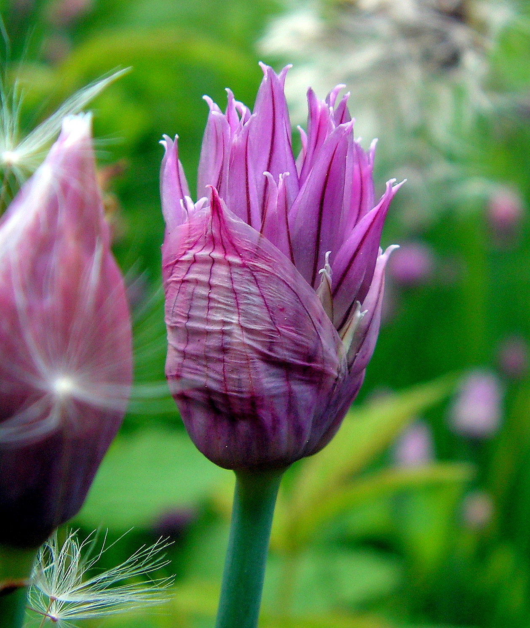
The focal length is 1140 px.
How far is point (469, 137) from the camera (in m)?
0.380
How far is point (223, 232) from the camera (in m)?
0.117
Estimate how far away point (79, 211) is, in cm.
11.3
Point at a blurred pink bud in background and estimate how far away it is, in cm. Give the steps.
Position in the image: (477, 405)
Edge pixels: (471, 437), (484, 370)
Span in pixels = sqrt((484 - 471)^2 + (437 - 370)^2) = 68 px
Actual span: about 2.1 cm
Depth = focal length * actual span / span in pixels = 1140 * 2.1 / 68 = 35.2 cm
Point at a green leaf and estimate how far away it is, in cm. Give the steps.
Position in the image: (375, 493)
Edge pixels: (293, 522), (469, 465)
Span in pixels = sqrt((469 - 293)^2 + (522 - 465)^2) = 185 px
Actual span: about 3.7 cm
Depth = focal length * actual span / span in pixels = 1140 * 3.7 / 185 = 22.8 cm
